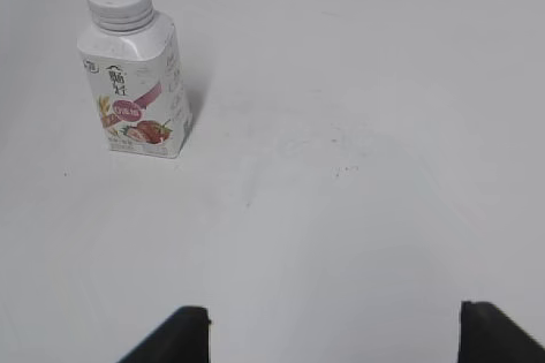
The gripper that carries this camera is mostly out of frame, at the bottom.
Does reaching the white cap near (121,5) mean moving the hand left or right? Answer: Left, judging by the image.
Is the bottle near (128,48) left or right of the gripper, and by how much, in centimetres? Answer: Just about 13 centimetres left.
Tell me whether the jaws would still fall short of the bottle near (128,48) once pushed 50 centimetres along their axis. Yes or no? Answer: No.
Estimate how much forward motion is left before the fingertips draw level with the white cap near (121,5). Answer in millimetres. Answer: About 287 millimetres, forward only.
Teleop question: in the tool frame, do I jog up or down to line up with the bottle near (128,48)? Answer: Move up.
